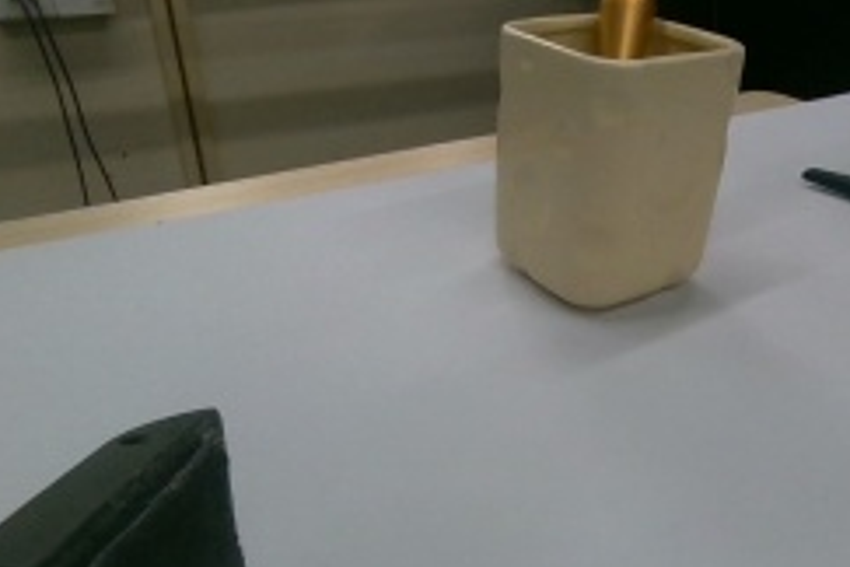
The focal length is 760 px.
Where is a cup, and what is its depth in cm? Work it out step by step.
Position in the image: (617, 162)
Endpoints: (612, 307), (622, 62)
Size in the image = √((622 − 612)² + (307 − 62)²) = 245 px
True size ≈ 10.1 cm
Depth = focal length × true size ÷ size in the image = 760 × 10.1 ÷ 245 = 31.3 cm
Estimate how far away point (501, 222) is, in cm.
35.6
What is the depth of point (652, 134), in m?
0.294
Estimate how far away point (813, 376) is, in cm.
30.9
